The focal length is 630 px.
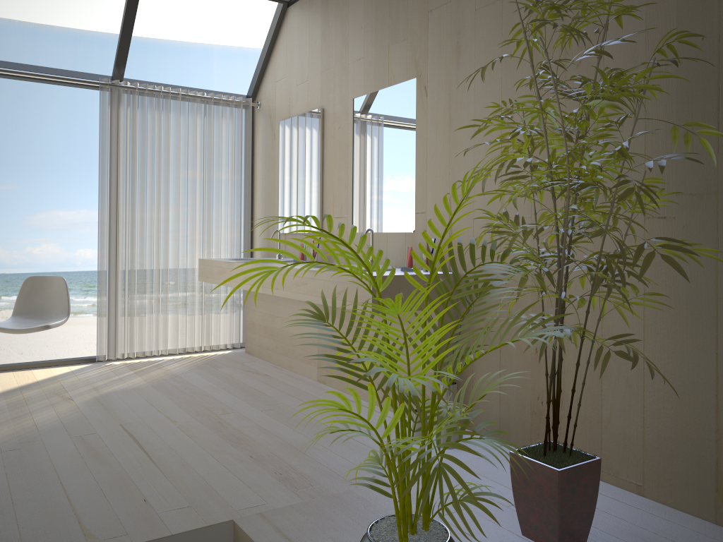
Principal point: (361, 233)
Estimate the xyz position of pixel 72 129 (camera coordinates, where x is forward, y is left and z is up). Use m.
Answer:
(13.85, 6.41, 2.31)

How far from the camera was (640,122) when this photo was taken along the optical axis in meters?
2.35

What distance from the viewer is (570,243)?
200 cm

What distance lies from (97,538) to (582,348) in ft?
6.20

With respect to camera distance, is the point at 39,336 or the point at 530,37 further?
the point at 39,336

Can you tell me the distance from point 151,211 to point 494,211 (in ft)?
9.43

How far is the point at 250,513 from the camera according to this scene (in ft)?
7.04

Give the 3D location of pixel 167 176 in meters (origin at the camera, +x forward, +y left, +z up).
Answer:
(4.83, 1.50, 0.44)

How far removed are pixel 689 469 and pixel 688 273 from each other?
2.24 ft

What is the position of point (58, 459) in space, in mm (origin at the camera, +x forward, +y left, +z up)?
(2642, 1282, -957)

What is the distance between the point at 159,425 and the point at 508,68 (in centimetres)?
243

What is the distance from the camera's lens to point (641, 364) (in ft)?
7.64

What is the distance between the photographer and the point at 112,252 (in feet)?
15.2

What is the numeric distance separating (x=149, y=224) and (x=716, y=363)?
154 inches

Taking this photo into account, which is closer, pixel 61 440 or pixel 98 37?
pixel 61 440

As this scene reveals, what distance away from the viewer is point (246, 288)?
13.5ft

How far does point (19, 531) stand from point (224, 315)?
10.2 ft

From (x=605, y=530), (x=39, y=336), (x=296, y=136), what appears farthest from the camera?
(x=39, y=336)

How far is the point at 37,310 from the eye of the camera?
4.17 m

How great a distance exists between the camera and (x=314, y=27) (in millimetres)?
4466

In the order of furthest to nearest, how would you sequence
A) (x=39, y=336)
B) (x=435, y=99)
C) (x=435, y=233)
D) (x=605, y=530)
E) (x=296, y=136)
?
1. (x=39, y=336)
2. (x=296, y=136)
3. (x=435, y=99)
4. (x=605, y=530)
5. (x=435, y=233)

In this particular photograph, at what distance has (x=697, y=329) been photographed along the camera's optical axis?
2156 millimetres

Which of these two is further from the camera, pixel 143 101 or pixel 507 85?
pixel 143 101
